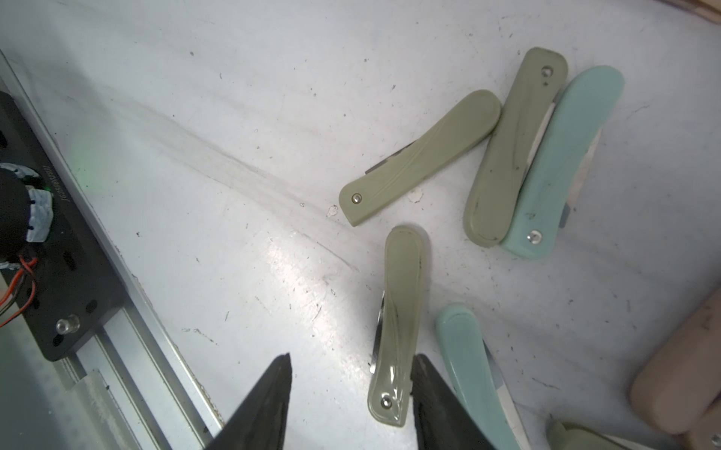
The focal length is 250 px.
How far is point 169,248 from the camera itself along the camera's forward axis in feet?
0.565

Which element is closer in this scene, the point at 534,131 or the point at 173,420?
the point at 534,131

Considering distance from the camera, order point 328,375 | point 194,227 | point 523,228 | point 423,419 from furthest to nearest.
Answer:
1. point 194,227
2. point 328,375
3. point 523,228
4. point 423,419

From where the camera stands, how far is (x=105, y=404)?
0.551ft

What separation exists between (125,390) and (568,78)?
32.6 cm

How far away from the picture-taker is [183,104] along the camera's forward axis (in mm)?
177

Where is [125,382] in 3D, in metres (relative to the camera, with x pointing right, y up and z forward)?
(-0.152, -0.099, 0.170)

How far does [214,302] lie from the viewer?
0.539 feet

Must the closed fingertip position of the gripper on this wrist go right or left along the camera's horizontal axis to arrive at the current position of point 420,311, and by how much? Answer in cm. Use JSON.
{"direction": "right", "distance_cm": 3.6}

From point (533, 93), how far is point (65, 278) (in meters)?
0.307

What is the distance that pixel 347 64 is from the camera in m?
0.160

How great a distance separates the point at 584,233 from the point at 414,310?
0.315 feet

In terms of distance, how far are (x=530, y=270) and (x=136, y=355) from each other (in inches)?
9.88

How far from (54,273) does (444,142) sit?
0.263m

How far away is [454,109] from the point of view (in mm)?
138

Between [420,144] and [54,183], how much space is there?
0.253 meters

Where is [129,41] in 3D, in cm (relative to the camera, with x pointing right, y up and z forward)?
(-16.6, 12.8, 18.8)

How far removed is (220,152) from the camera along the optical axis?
0.170 m

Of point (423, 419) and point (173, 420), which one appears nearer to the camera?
point (423, 419)

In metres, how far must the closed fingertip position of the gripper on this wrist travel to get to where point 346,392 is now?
0.066

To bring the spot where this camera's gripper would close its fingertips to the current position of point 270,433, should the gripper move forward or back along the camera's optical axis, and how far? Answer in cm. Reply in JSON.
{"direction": "back", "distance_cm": 2.1}

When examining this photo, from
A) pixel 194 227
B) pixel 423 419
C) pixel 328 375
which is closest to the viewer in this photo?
pixel 423 419

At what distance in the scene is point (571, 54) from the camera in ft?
0.458

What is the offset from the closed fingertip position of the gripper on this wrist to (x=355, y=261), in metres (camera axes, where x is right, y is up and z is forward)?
(0.002, 0.030, 0.057)

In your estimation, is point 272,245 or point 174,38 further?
point 174,38

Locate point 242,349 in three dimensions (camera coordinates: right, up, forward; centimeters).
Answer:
(-6.8, -7.4, 15.9)

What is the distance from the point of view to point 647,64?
13.3cm
